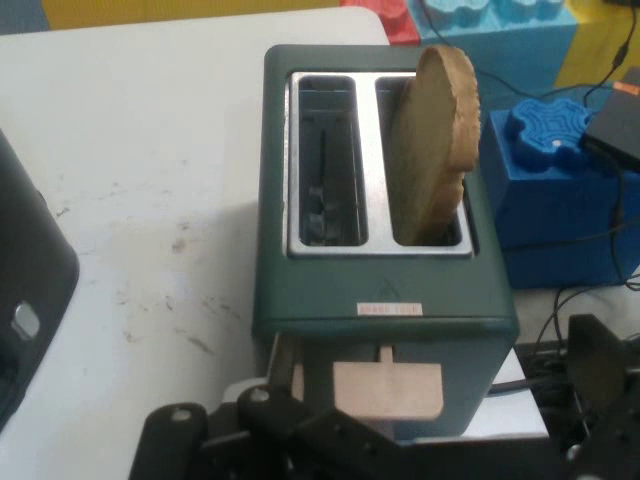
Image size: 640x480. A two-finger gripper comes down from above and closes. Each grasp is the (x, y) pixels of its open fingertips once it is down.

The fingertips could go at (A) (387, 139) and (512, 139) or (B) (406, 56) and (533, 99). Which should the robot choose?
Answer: A

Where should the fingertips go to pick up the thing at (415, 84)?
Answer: [[408, 120], [483, 121]]

